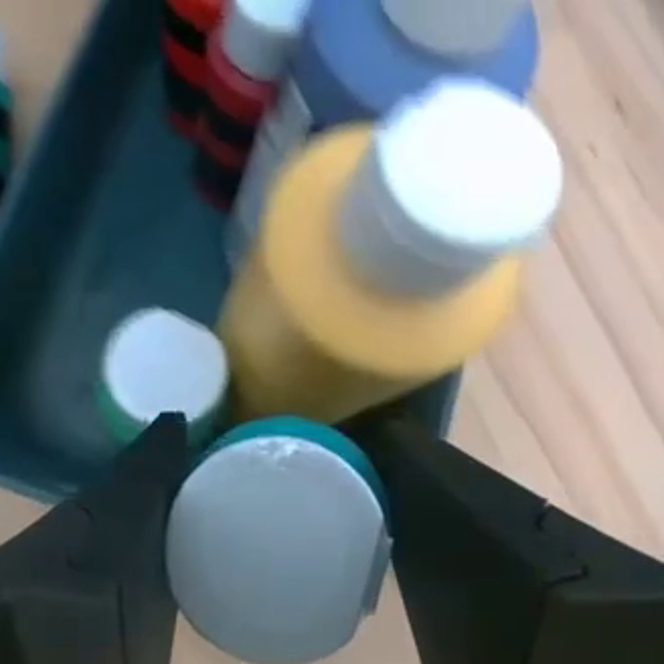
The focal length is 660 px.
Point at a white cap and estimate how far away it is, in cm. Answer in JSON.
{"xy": [450, 203], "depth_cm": 9.1}
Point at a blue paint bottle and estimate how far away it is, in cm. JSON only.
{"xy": [383, 47], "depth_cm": 12.5}
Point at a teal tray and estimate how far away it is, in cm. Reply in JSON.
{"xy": [104, 231], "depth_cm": 25.7}
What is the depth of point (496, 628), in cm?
6.9
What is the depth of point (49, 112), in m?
0.208
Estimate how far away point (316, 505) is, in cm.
8.1
